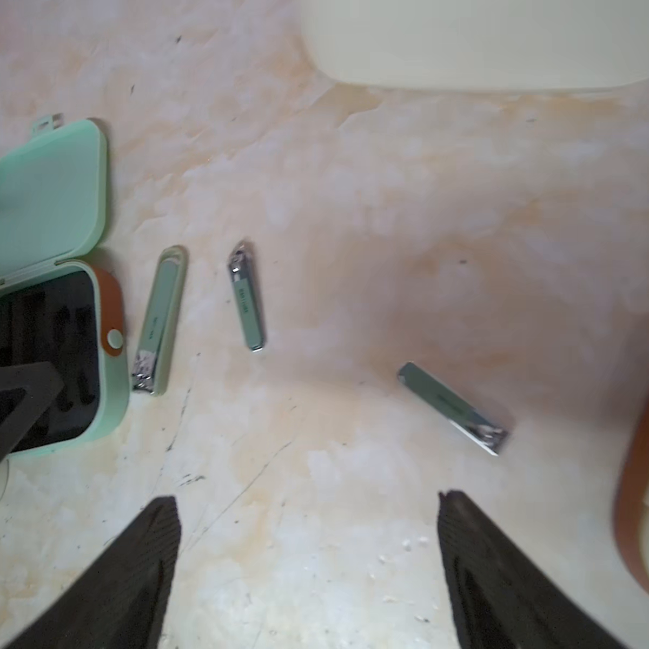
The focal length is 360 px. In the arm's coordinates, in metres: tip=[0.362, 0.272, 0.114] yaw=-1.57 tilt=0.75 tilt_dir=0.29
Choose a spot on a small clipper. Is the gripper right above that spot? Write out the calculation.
Small clipper: at (456, 411)
Where the gripper would land: (352, 474)
Error right in the picture ≈ 0.053 m
Error up in the picture ≈ 0.031 m
Picture right, in the arm's axes = (cos(yaw), sin(yaw)) = (cos(-1.57), sin(-1.57)) = (0.001, -1.000)
Picture up, in the arm's axes = (-sin(yaw), cos(yaw)) = (1.000, 0.001)
Move = error right · picture right + error up · picture up = 0.053 · (0.001, -1.000) + 0.031 · (1.000, 0.001) = (0.031, -0.053) m
New position = tip + move = (0.362, 0.272) + (0.031, -0.053) = (0.393, 0.219) m
Distance to move = √(0.031² + (-0.053)²) = 0.061 m
Lined up (within 0.02 m)? 0.061 ≥ 0.02, so no
